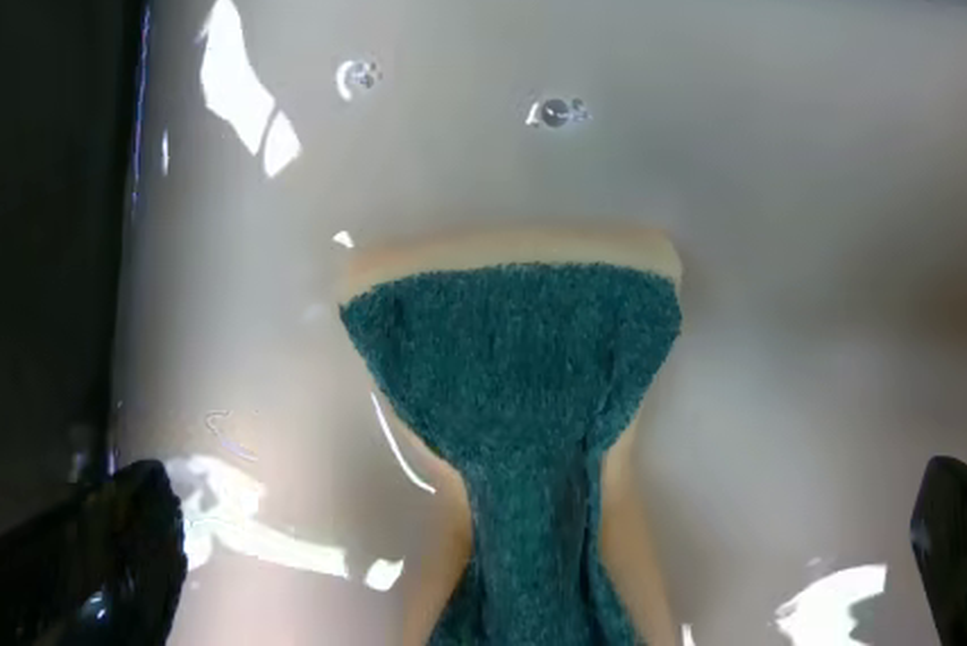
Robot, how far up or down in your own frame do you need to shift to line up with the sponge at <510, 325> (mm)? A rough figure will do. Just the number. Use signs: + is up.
14
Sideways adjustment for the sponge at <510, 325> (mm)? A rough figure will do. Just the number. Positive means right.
-5
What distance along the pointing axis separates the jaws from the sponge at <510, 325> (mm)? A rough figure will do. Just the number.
20
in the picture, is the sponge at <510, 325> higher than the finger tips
yes
